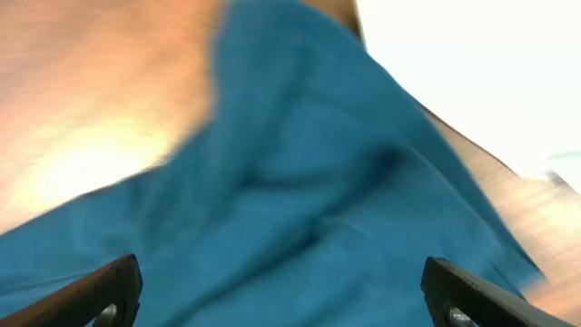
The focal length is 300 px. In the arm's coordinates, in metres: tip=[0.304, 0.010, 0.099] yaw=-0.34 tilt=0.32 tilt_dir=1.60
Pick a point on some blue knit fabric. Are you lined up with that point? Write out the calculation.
Blue knit fabric: at (283, 228)
Going straight down, the gripper lands at: (307, 192)
Error right in the image: about -0.017 m
Error up in the image: about -0.027 m
Image right, in the arm's axes = (cos(yaw), sin(yaw)) = (cos(-0.34), sin(-0.34)) = (0.943, -0.333)
Image up, in the arm's axes = (-sin(yaw), cos(yaw)) = (0.333, 0.943)
Move = error right * image right + error up * image up = -0.017 * (0.943, -0.333) + (-0.027) * (0.333, 0.943) = (-0.025, -0.020) m
Target = tip + move = (0.304, 0.010) + (-0.025, -0.020) = (0.279, -0.010) m
Distance to move = sqrt((-0.025)^2 + (-0.020)^2) = 0.032 m
Lined up (within 0.02 m)? 0.032 >= 0.02, so no
